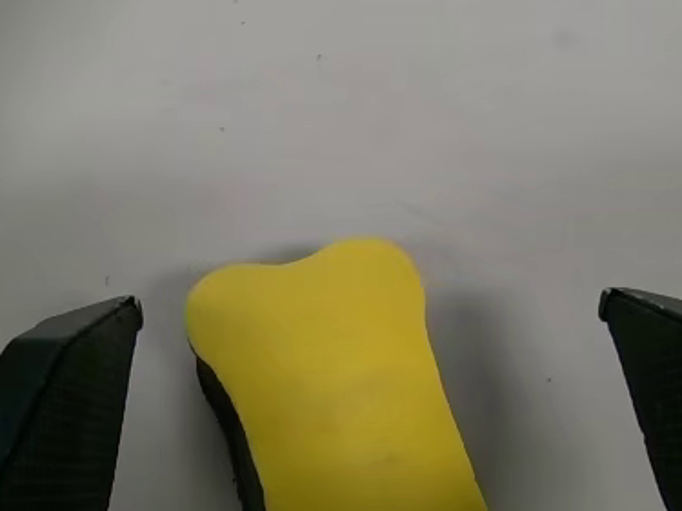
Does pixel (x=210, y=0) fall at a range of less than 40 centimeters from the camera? Yes.
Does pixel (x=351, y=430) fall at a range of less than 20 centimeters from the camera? Yes.
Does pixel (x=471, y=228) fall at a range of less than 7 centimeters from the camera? No.
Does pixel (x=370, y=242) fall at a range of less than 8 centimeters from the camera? No.
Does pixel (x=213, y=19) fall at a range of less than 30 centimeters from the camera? Yes.
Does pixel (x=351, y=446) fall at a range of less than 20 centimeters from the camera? Yes.
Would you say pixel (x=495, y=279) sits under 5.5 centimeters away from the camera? No.
